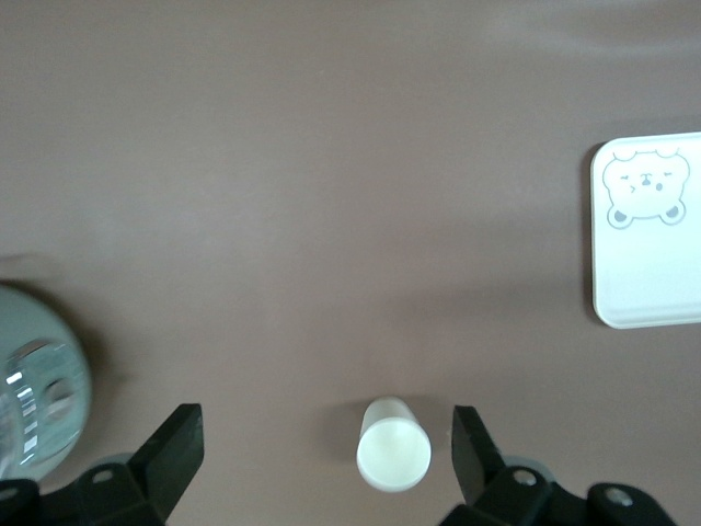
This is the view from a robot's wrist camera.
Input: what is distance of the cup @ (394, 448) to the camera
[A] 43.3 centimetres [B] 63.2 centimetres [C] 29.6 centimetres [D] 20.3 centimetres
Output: [A]
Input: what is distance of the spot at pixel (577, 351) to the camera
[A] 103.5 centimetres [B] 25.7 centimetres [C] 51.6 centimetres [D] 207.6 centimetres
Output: [C]
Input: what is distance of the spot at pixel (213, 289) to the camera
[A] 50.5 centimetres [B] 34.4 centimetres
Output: [A]
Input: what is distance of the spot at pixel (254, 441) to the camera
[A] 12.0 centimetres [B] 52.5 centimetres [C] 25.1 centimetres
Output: [B]
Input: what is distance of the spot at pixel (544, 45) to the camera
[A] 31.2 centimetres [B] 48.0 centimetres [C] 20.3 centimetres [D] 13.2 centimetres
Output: [B]
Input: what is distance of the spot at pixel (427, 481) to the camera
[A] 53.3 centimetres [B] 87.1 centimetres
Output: [A]
